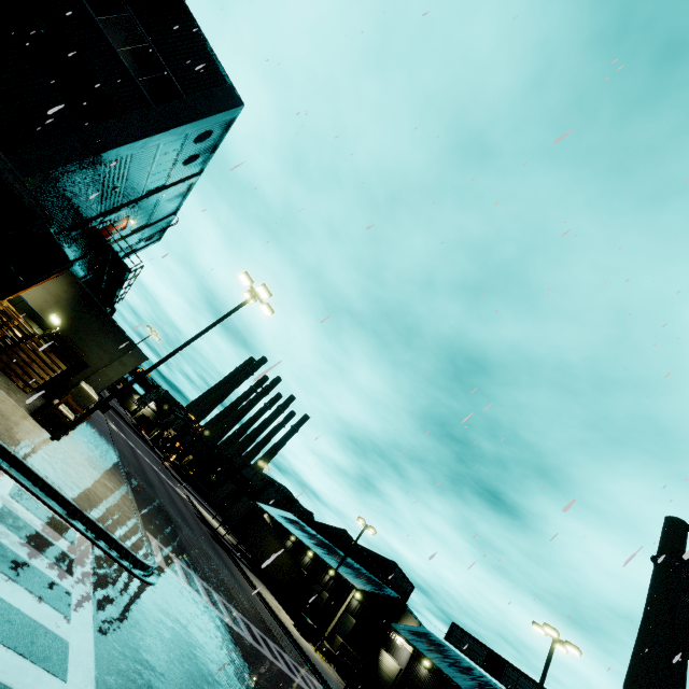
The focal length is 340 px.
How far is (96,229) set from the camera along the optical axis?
21250 millimetres

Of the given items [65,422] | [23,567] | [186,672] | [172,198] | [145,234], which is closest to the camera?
[23,567]

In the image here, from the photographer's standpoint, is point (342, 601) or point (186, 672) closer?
point (186, 672)

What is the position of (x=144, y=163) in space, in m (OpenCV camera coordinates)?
(-9.93, -9.02, 17.12)

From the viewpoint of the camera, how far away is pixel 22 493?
314 inches

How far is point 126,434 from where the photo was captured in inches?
1844

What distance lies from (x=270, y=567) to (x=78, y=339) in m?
29.4

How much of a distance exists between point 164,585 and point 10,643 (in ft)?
25.6

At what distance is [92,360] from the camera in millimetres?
19641

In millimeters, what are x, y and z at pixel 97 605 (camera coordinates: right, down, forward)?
(-4900, 5177, 6832)

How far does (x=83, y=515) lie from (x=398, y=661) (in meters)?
39.6

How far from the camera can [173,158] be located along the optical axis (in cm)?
1911

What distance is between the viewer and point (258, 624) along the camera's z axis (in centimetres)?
1847

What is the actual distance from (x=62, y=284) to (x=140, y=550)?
15.7 metres

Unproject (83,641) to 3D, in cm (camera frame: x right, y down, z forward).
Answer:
(-427, 485, 563)

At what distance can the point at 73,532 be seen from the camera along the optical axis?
8602mm

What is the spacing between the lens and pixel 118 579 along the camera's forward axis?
28.2 feet

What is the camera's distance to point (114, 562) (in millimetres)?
9211

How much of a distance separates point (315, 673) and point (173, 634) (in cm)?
1709

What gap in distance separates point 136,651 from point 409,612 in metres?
38.2

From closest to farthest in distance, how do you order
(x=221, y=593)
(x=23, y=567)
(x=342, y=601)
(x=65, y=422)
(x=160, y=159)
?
(x=23, y=567) → (x=65, y=422) → (x=221, y=593) → (x=160, y=159) → (x=342, y=601)

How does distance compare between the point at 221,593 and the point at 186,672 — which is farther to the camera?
the point at 221,593
